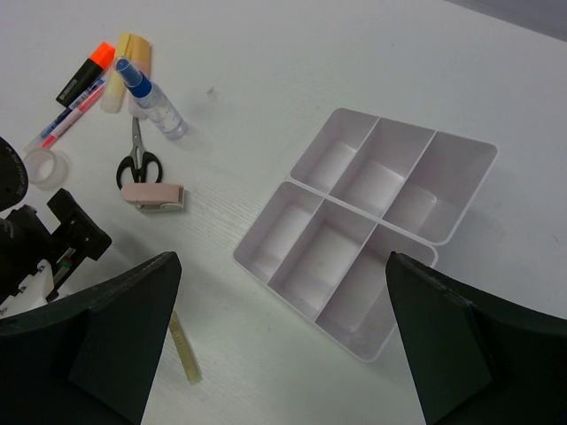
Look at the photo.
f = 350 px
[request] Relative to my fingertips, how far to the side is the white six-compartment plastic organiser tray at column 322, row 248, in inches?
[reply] Right 1.8 inches
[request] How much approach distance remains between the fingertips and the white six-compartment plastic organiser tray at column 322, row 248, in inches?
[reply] 5.6 inches
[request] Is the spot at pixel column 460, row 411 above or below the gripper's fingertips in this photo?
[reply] Below
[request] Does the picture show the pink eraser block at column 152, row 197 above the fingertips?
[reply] Yes
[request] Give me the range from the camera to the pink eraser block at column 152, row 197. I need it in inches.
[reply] 15.5 inches
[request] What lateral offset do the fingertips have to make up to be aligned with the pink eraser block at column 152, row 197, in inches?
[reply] Left 5.7 inches
